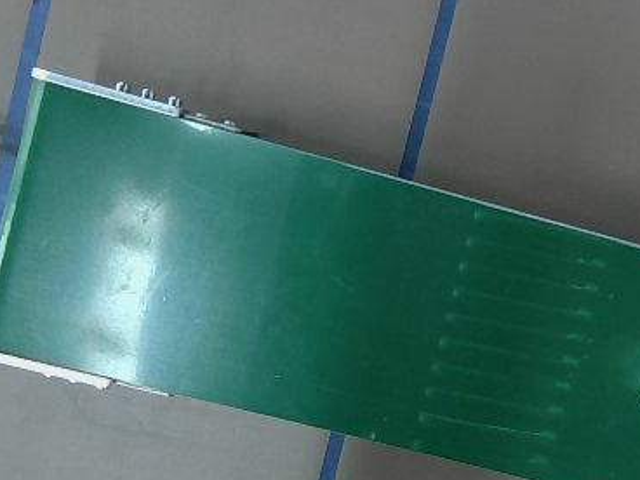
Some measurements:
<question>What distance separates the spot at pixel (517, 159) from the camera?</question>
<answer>51.1 centimetres</answer>
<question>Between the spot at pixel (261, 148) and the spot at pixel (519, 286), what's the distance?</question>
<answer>16.2 centimetres</answer>
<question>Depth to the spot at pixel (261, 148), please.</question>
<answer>44.8 centimetres</answer>
